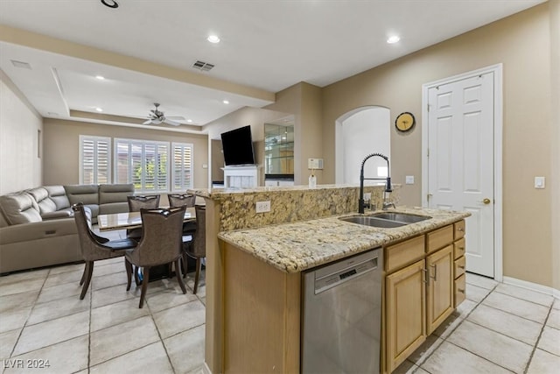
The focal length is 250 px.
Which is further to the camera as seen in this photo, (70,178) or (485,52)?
(70,178)

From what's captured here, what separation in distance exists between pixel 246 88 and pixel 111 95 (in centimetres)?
306

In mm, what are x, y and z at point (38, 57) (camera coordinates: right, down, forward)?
(-3070, -1644, 3176)

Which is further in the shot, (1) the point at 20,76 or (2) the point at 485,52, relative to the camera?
(1) the point at 20,76

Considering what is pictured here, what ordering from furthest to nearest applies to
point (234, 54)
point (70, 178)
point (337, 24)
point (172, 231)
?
point (70, 178), point (234, 54), point (337, 24), point (172, 231)

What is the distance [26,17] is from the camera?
2.70 m

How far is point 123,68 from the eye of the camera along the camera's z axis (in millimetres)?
3600

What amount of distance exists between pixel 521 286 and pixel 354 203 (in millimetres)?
2261

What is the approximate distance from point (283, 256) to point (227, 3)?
8.86 feet

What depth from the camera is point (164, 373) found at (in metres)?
1.60

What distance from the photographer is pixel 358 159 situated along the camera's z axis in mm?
6164

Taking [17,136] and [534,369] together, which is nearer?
[534,369]

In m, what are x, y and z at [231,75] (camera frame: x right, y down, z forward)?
(-0.86, -1.97, 4.43)

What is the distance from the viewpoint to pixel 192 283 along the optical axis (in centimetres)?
294

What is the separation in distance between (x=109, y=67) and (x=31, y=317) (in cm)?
313

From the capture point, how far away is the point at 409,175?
12.0ft

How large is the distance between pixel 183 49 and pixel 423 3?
297cm

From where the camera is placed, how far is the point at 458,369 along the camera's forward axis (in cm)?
162

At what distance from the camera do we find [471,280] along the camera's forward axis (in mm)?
2949

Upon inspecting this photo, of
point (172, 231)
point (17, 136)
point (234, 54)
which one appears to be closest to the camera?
point (172, 231)

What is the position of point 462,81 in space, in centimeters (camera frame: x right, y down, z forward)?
(228, -132, 312)

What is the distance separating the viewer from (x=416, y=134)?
356 centimetres

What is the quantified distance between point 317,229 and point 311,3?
2374 mm
